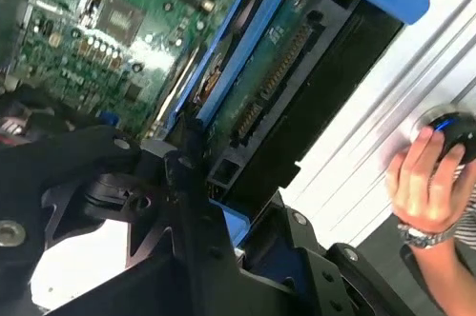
Check whether the processor chip at [119, 20] measures more than 17 millimeters from side to side. Reply YES or NO.
=> YES.
